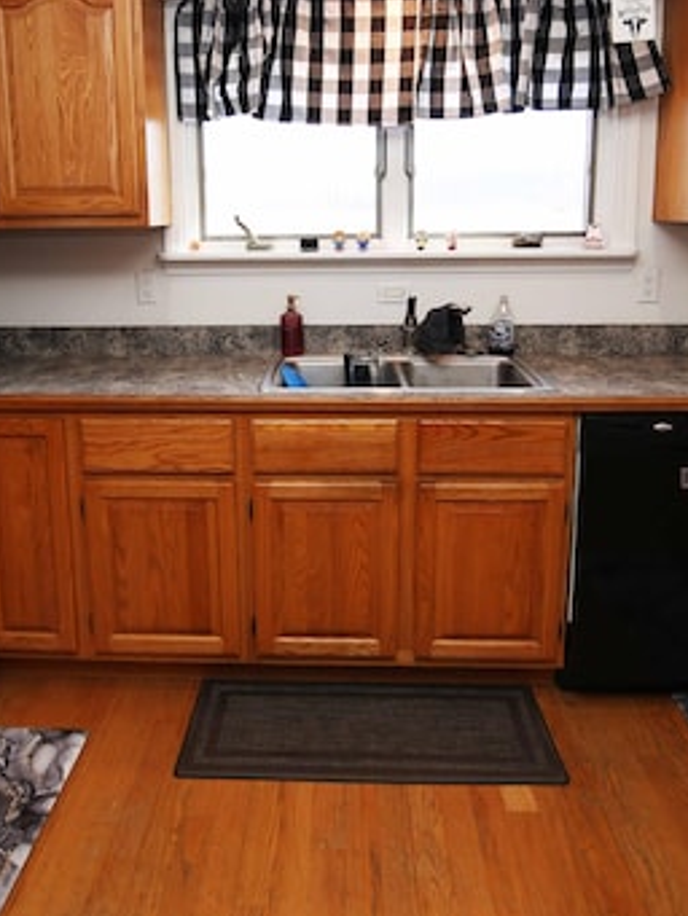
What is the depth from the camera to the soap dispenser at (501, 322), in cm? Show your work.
Edge pixels: (503, 295), (503, 355)
Actual span across the view ≈ 20.4 cm
Apparent span = 355 − 295 = 60 px
Focal length ≈ 780 px
Depth = focal length × actual span / apparent span = 780 × 20.4 / 60 = 265.2 cm
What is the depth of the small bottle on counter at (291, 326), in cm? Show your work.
Edge pixels: (291, 294), (292, 357)
Actual span across the view ≈ 21.3 cm
Apparent span = √((292 − 291)² + (357 − 294)²) = 63 px
Depth = focal length × actual span / apparent span = 780 × 21.3 / 63 = 263.7 cm
